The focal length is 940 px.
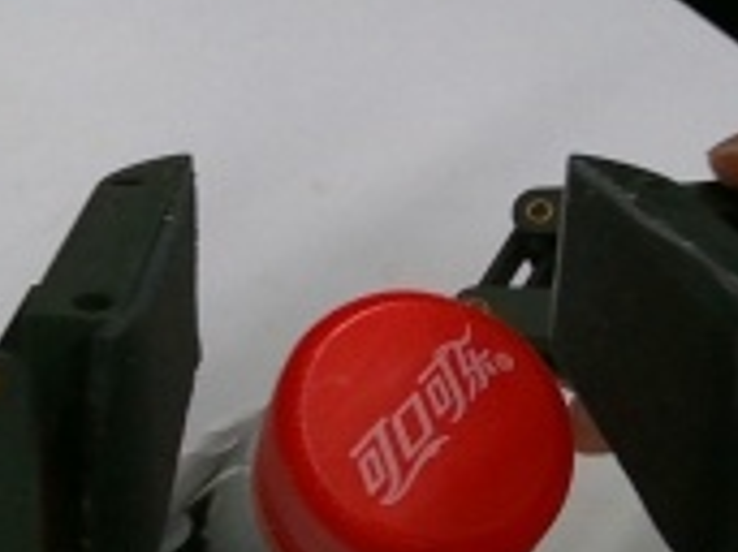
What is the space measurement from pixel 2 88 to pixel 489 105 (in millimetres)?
197

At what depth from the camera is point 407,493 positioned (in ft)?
0.303

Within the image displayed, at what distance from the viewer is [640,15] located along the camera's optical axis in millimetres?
465

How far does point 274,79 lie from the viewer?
0.371 metres

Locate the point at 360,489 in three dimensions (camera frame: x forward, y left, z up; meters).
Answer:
(0.091, 0.001, -0.020)

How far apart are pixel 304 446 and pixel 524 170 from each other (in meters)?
0.309

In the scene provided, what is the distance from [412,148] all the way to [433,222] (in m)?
0.035

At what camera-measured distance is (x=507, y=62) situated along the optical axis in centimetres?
41.7

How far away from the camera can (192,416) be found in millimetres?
291

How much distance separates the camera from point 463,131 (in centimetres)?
38.8

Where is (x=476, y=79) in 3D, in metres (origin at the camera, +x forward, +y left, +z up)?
(0.406, -0.046, 0.085)

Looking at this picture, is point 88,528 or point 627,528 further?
point 627,528

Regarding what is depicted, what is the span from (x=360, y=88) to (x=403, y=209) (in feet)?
0.196

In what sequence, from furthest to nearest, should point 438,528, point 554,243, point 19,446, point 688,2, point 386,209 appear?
point 688,2, point 386,209, point 554,243, point 438,528, point 19,446

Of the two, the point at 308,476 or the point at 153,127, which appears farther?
the point at 153,127

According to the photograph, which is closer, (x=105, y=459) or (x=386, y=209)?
(x=105, y=459)

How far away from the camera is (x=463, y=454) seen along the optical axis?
95mm

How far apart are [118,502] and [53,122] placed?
0.890ft

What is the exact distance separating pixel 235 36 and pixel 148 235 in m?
0.300

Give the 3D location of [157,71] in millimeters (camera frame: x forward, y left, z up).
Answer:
(354, 82, 79)

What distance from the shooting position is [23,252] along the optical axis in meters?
0.300

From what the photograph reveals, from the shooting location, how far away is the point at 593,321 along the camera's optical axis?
0.113 metres

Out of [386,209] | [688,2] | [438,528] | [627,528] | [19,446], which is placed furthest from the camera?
[688,2]
